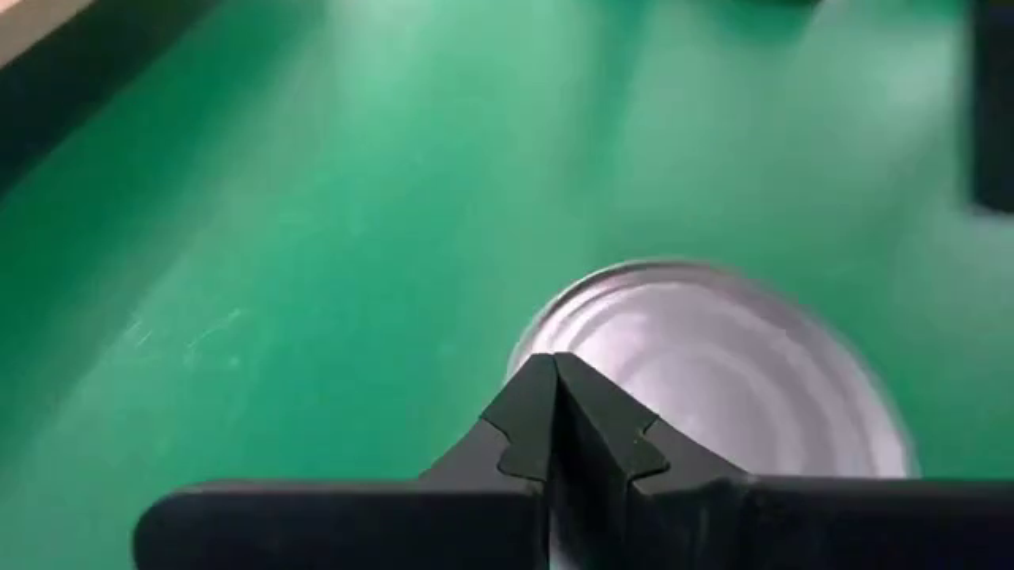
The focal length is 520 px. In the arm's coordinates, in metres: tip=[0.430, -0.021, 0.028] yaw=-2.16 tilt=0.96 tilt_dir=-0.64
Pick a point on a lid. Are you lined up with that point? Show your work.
Lid: pixel (715, 372)
Going straight down, the gripper lands at: (539, 434)
Offset right in the image ~ 0.040 m
Offset up in the image ~ 0.008 m
Image right, in the arm's axes = (cos(yaw), sin(yaw)) = (cos(-2.16), sin(-2.16)) = (-0.556, -0.831)
Image up, in the arm's axes = (-sin(yaw), cos(yaw)) = (0.831, -0.556)
Move = offset right * image right + offset up * image up = 0.040 * (-0.556, -0.831) + 0.008 * (0.831, -0.556) = (-0.016, -0.038) m
New position = tip + move = (0.430, -0.021) + (-0.016, -0.038) = (0.414, -0.059) m
Length of the move = sqrt((-0.016)**2 + (-0.038)**2) = 0.041 m
Lined up (within 0.02 m)? 0.041 >= 0.02, so no
